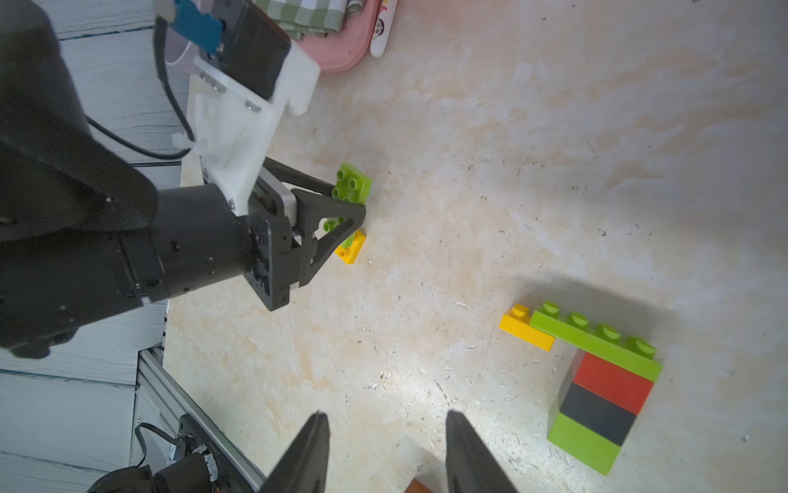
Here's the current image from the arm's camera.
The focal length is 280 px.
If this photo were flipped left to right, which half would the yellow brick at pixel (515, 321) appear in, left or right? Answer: left
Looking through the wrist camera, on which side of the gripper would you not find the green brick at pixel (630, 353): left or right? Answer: left
